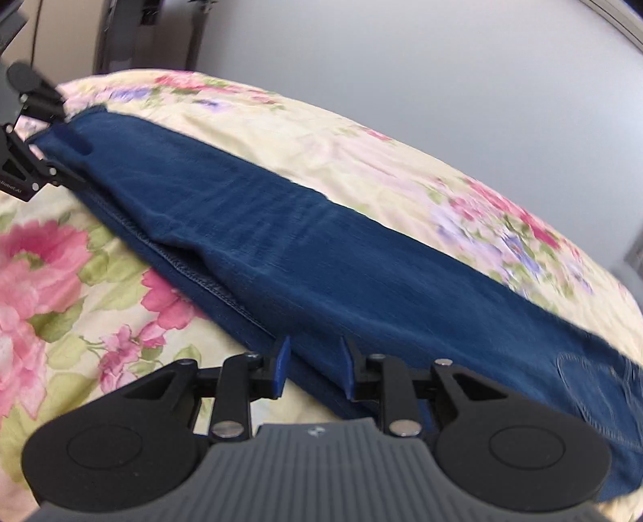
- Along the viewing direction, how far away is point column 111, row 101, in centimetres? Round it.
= 45
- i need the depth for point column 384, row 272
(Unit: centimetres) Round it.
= 28
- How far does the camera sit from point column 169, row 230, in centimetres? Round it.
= 23
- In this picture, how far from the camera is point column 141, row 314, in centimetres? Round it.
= 18
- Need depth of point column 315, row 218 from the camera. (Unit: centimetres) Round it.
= 31
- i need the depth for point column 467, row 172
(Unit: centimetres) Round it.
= 154
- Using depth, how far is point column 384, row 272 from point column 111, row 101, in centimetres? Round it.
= 62
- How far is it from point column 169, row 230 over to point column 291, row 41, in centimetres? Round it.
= 203
